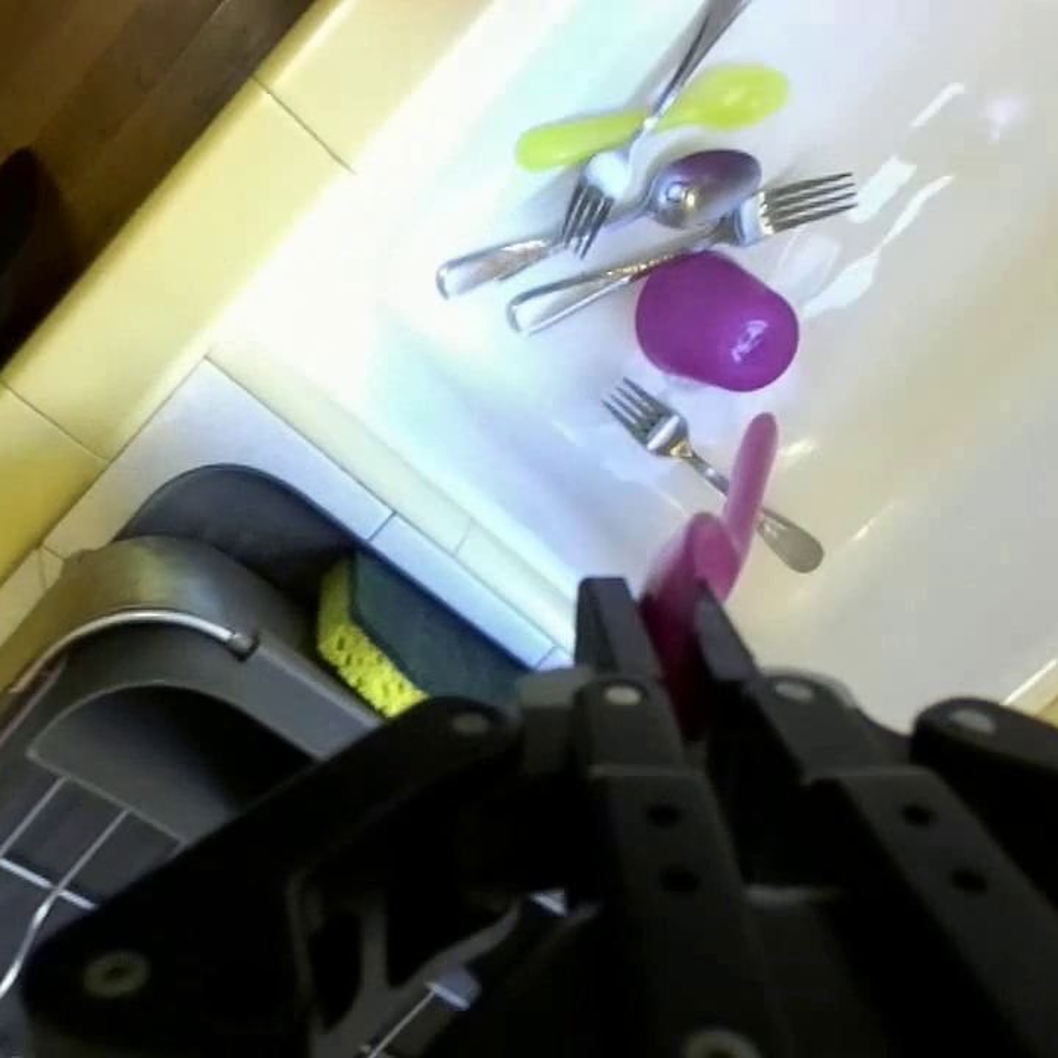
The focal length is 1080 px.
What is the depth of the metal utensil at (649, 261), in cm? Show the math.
Real span ≈ 22.3 cm
Edges: (509, 316), (852, 182)
Apparent span = √((852 − 509)² + (316 − 182)²) = 368 px
Depth = focal length × real span ÷ apparent span = 1080 × 22.3 ÷ 368 = 65.4 cm
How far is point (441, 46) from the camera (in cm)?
40.6
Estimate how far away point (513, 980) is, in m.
0.09
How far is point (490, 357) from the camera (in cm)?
64.1
